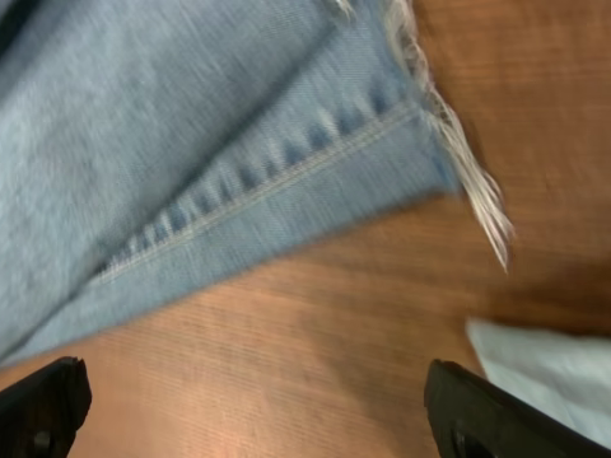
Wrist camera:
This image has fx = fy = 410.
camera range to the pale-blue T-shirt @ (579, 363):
101 millimeters
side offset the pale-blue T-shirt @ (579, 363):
right by 80 millimeters
